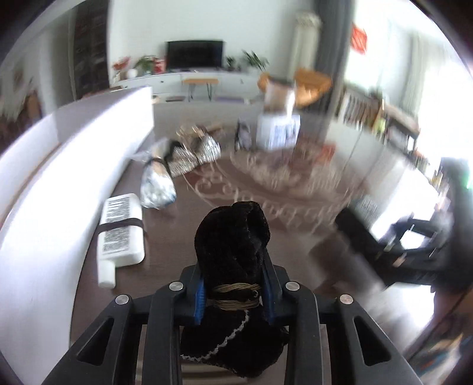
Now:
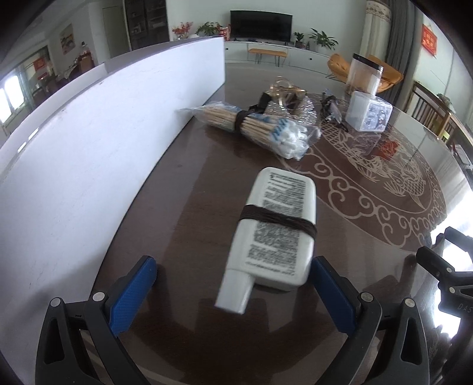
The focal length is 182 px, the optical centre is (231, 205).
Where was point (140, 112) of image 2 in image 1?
[89, 169]
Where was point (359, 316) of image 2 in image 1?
on the gripper
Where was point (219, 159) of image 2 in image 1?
hidden
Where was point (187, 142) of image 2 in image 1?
[125, 187]
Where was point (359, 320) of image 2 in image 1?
on the gripper
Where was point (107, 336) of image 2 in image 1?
on the gripper
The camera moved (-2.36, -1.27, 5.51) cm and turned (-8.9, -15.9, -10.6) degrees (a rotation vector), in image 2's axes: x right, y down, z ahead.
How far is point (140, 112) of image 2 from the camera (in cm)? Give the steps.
In image 1: (89, 169)
Lens distortion: too large to triangulate
Depth by eye ≈ 12.0 cm
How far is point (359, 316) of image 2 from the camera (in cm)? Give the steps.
In image 1: it moves with the camera, so can't triangulate
Depth by eye ≈ 5.2 cm
